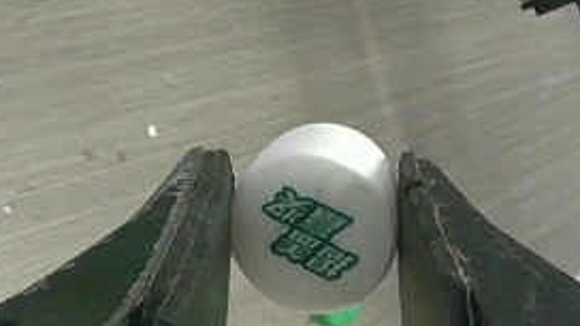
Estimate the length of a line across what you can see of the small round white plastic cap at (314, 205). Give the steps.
Real size: about 3.2 cm
Edges: (314, 124), (314, 312)
Apparent size = 312 - 124 = 188 px
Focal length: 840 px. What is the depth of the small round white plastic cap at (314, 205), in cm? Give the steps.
Depth = focal length * real size / apparent size = 840 * 3.2 / 188 = 14.3 cm
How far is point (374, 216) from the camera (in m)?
0.14
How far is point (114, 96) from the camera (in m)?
0.39
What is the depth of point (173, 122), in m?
0.41
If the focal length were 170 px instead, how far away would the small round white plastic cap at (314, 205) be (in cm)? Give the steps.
Depth = focal length * real size / apparent size = 170 * 3.2 / 188 = 2.9 cm
